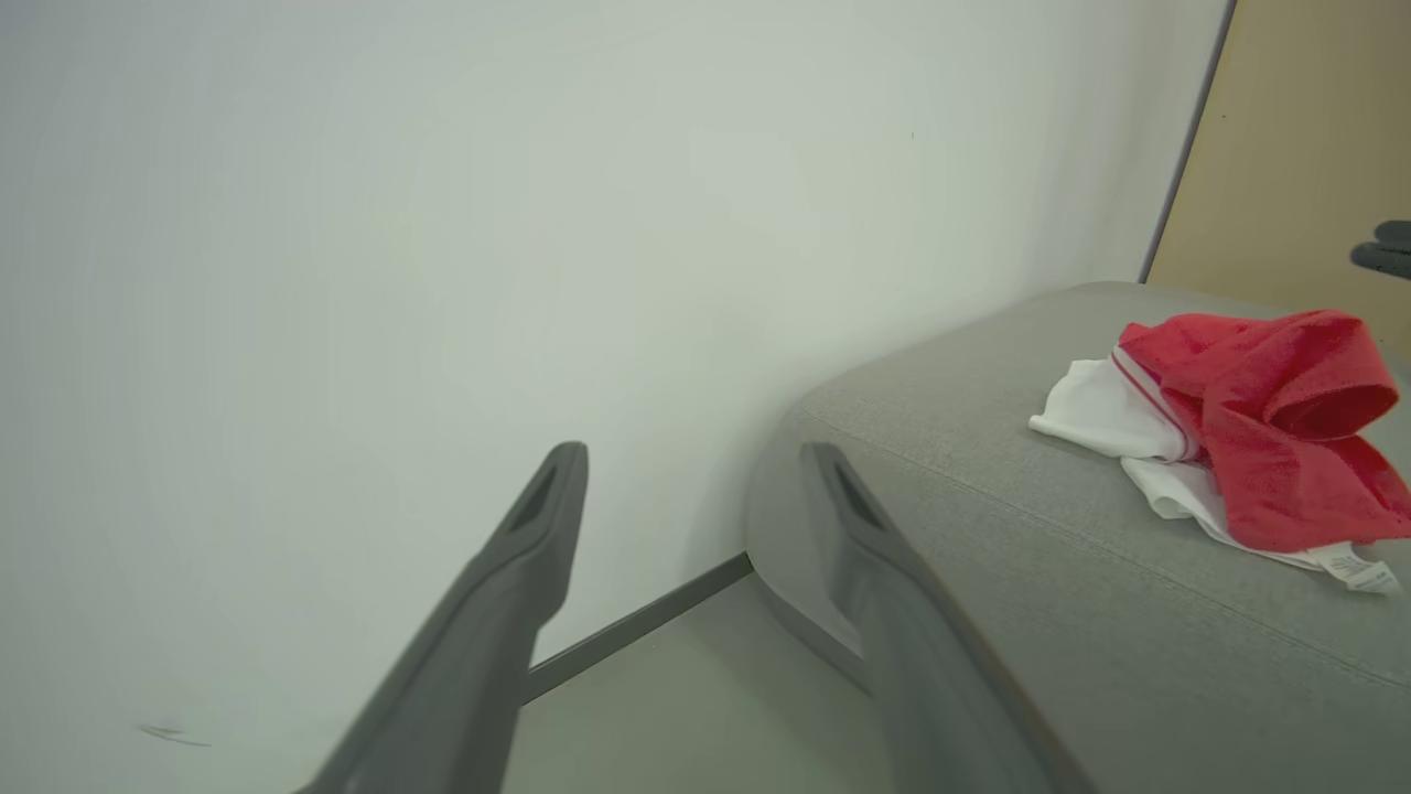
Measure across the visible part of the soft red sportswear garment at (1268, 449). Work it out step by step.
True span ≈ 15.6 cm
Opposite edges: (1251, 320), (1282, 552)
Span in pixels = √((1282 − 1251)² + (552 − 320)²) = 234 px
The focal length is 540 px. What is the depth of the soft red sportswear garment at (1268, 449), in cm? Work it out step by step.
Depth = focal length × true span / span in pixels = 540 × 15.6 / 234 = 36.0 cm
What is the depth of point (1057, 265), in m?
1.13
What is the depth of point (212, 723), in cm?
39.3
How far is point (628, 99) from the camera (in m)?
0.43
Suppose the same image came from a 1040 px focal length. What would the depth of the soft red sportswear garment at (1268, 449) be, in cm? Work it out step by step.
Depth = focal length × true span / span in pixels = 1040 × 15.6 / 234 = 69.3 cm
